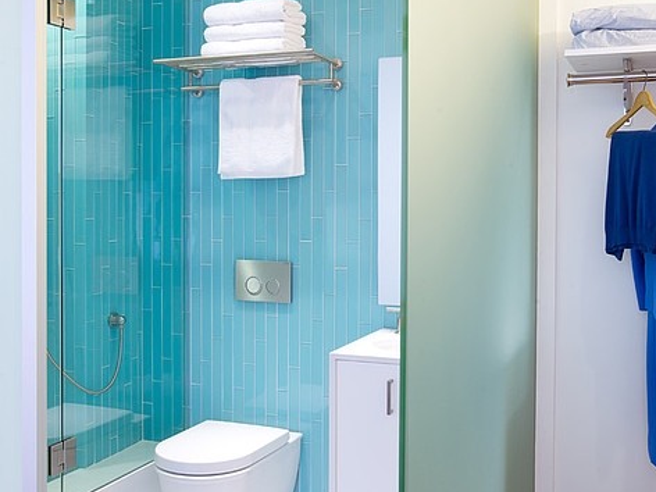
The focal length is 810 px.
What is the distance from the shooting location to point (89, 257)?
171cm

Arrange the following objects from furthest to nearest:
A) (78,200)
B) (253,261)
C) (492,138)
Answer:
(253,261)
(492,138)
(78,200)

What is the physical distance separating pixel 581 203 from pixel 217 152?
1.22 meters

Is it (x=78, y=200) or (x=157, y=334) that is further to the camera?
(x=157, y=334)

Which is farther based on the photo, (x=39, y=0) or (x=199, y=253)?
(x=199, y=253)

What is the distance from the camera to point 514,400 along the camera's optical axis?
2408 millimetres

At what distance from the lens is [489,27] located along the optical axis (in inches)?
78.2

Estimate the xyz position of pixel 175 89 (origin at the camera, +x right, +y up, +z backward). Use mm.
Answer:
(-424, 436, -2238)

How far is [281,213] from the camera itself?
2.43 metres

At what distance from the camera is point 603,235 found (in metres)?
2.66

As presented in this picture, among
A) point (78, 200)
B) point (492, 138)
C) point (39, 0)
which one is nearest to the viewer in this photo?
point (39, 0)

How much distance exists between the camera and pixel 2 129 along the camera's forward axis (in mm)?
1419

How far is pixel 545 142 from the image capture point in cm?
271

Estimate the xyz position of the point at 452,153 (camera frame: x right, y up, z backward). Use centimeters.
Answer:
(27, 20, -173)

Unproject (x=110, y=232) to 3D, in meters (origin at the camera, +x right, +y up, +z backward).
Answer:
(-0.49, 0.03, -1.82)

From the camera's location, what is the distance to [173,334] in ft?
7.54

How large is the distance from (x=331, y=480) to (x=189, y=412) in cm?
47

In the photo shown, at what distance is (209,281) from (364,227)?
1.62 feet

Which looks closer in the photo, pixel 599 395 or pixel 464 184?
pixel 464 184

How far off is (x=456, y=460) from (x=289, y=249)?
0.89 m

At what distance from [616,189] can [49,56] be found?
5.39ft

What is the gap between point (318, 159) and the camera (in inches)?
95.9

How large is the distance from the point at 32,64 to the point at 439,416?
3.35ft
